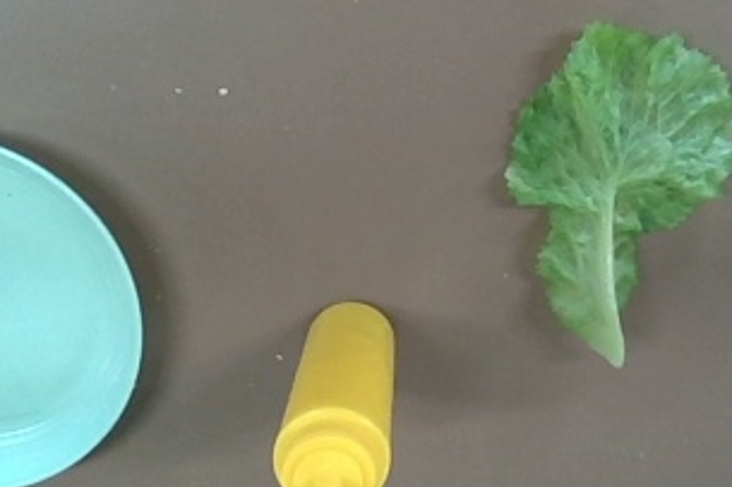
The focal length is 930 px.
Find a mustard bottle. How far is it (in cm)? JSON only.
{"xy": [337, 425], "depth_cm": 36.7}
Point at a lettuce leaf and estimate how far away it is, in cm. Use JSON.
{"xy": [630, 137], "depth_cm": 47.0}
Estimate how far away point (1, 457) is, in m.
0.505
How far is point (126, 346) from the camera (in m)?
0.486
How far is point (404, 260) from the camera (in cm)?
50.0
